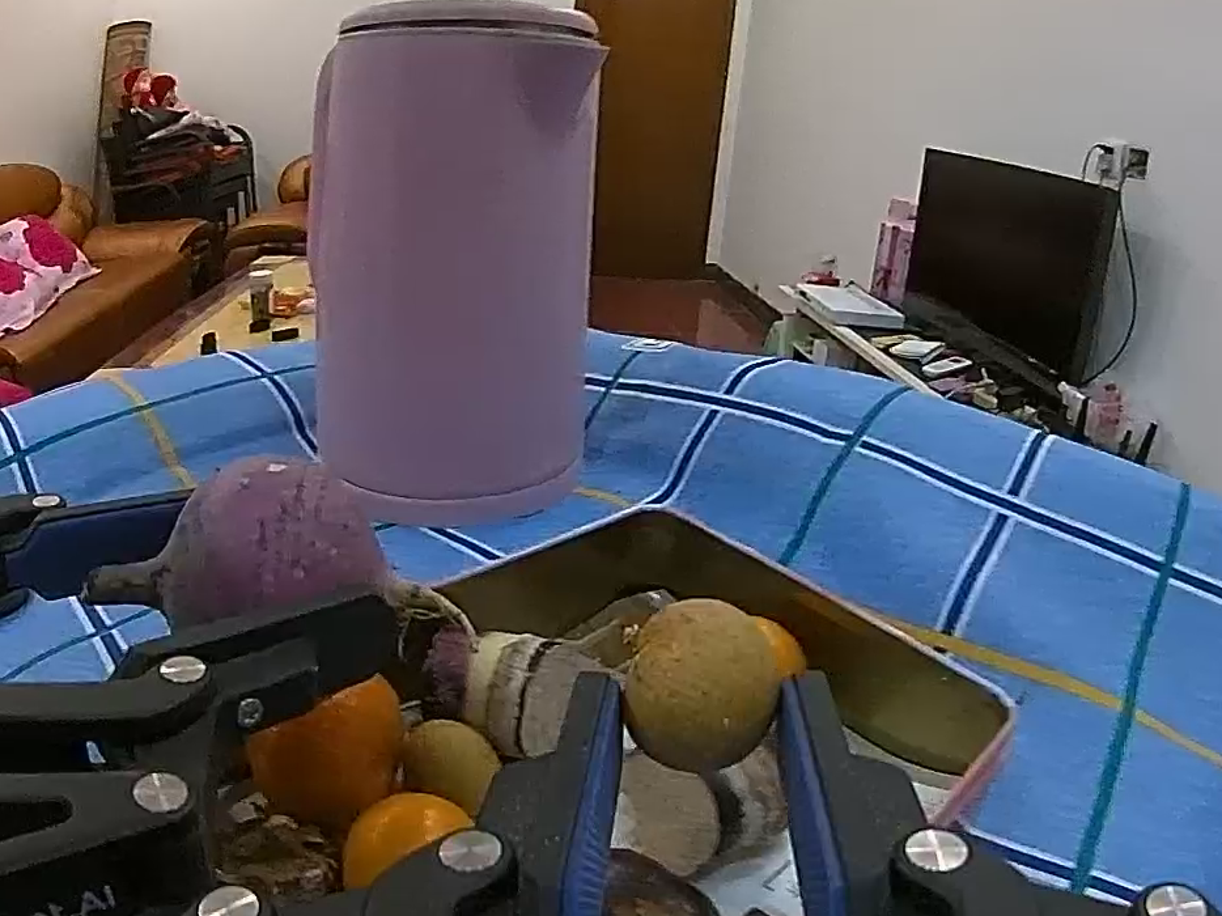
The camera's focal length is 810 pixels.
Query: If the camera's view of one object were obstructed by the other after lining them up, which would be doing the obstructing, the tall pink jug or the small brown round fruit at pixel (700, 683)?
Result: the small brown round fruit
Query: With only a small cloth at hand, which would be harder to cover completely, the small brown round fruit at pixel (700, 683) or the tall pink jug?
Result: the tall pink jug
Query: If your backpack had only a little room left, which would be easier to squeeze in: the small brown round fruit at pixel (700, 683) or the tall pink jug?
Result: the small brown round fruit
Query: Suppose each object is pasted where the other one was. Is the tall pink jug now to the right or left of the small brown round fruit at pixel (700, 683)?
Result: right
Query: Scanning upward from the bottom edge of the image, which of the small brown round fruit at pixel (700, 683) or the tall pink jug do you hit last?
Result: the tall pink jug
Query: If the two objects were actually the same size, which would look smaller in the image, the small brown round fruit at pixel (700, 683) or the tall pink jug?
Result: the tall pink jug
